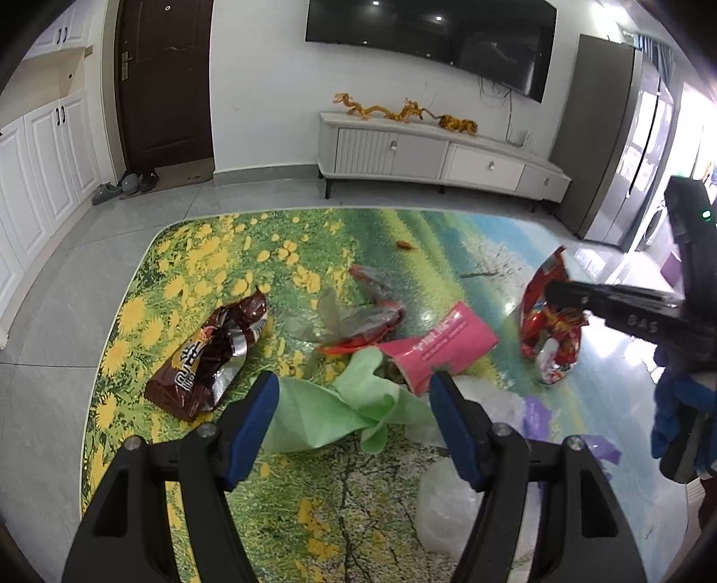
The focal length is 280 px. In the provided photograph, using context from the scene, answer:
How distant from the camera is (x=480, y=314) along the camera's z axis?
22.5 cm

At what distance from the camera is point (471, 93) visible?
1.204 metres

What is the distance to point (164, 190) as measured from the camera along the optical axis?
134.3cm

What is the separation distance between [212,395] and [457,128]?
1.667 metres

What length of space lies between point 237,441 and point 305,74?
153.5cm

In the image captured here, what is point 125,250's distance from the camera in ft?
3.042

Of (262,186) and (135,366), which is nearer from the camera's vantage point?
(135,366)

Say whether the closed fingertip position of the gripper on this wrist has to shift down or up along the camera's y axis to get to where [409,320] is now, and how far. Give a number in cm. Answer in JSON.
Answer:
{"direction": "up", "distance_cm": 2.1}

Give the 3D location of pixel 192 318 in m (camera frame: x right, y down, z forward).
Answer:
(-0.129, 0.013, 0.191)

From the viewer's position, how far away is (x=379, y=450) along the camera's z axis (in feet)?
0.463

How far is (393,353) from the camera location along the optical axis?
154 mm

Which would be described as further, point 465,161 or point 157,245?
point 465,161

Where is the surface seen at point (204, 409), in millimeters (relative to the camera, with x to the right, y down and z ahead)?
(-92, 65, 140)

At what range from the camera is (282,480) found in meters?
0.124

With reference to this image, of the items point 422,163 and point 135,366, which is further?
point 422,163

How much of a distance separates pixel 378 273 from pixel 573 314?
0.173 meters

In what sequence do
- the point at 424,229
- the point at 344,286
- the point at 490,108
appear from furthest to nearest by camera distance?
1. the point at 490,108
2. the point at 424,229
3. the point at 344,286

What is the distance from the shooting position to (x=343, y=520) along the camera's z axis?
112mm

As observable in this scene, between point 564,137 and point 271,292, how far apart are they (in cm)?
244.5

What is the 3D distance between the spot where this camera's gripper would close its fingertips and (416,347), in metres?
0.045

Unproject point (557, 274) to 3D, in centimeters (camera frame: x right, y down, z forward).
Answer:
(16.5, -2.3, 17.9)

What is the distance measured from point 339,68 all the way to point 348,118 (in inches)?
12.98

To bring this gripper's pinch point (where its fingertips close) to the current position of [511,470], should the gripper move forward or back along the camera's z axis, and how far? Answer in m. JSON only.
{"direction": "back", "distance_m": 0.076}

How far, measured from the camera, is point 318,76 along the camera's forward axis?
103.6 cm

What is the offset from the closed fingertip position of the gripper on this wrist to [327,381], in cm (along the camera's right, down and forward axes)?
(-1.7, 1.6, 4.0)

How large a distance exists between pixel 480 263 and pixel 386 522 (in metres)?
0.259

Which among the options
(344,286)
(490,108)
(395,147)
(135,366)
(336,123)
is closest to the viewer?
(135,366)
